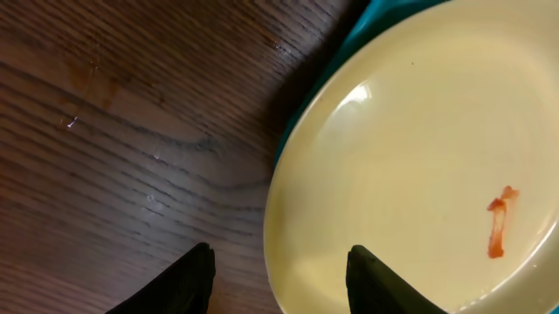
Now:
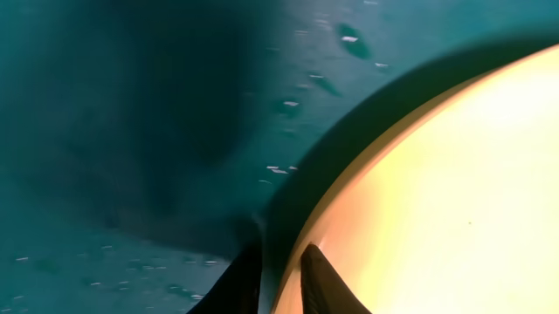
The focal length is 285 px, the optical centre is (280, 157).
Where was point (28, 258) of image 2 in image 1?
out of view
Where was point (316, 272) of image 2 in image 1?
on the gripper
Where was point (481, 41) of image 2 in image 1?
out of view
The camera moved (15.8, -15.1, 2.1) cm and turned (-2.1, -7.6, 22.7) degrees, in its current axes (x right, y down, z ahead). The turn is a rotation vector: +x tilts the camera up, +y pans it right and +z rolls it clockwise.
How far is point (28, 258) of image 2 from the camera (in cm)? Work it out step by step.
Match in image 1: out of view, so can't triangulate
Depth ≈ 8.7 cm
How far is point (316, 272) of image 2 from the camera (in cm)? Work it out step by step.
Match in image 1: it moves with the camera, so can't triangulate
Depth ≈ 7.4 cm
